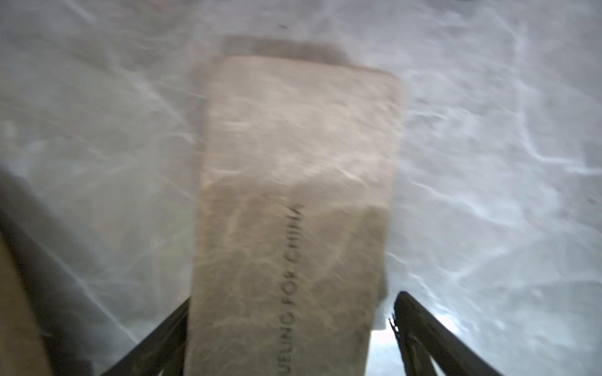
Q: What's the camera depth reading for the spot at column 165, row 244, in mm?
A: 106mm
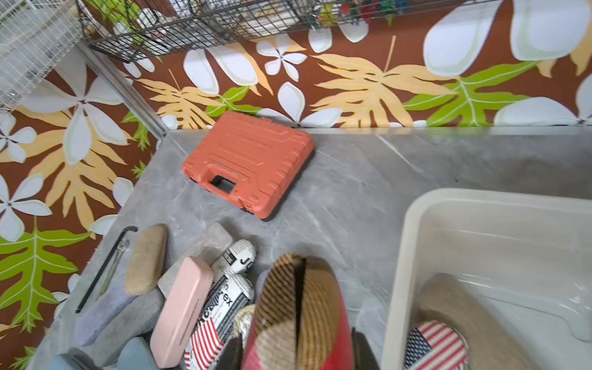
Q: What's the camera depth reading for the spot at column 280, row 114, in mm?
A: 656mm
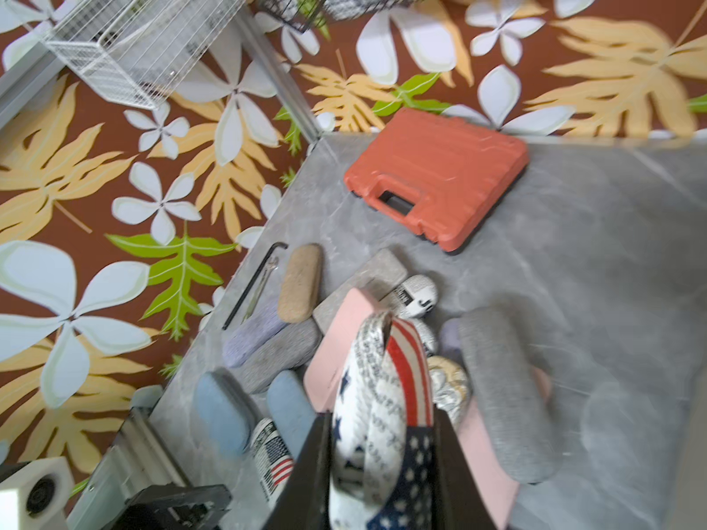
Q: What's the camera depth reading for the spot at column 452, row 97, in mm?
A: 533mm
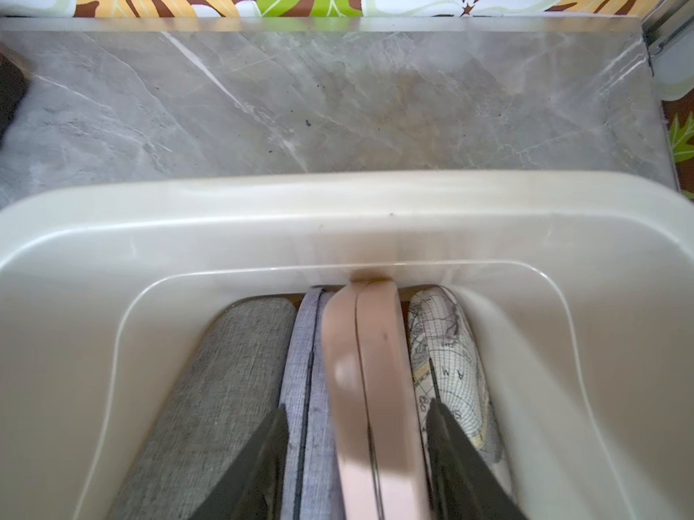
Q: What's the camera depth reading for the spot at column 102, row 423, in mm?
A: 113mm
